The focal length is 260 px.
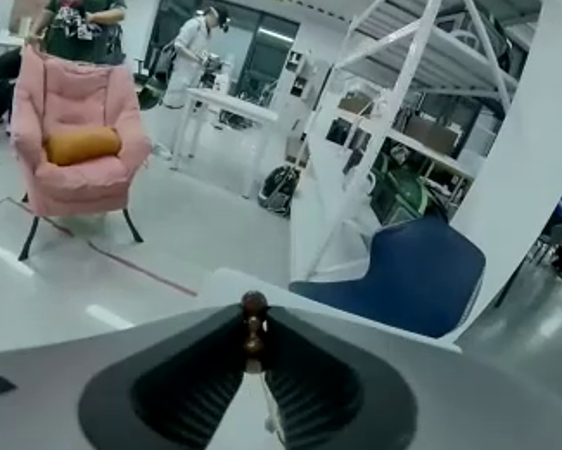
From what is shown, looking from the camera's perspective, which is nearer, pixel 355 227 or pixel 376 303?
pixel 376 303

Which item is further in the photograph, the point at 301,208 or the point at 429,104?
the point at 429,104

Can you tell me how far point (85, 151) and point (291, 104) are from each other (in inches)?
186.58

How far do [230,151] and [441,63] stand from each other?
2943mm

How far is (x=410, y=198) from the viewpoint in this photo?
115.4 centimetres

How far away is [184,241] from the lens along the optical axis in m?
1.635

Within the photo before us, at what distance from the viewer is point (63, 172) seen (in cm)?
90.8

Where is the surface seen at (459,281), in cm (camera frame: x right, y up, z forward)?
(58.8, -20.0, 79.2)

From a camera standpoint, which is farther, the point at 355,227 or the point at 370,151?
the point at 355,227

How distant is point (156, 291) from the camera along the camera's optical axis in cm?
123.4

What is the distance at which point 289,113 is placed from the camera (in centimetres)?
516.7

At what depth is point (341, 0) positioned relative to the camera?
3599 millimetres

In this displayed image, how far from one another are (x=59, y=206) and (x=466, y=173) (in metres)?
1.787

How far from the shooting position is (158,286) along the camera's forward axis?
126.0cm

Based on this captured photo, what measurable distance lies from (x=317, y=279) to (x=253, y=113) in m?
1.617

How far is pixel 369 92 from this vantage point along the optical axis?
182.9 centimetres

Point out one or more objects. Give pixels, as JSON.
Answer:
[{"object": "spoon", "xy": [251, 312]}]

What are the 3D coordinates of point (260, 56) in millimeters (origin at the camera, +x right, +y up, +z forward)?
(-394, 3426, 4640)
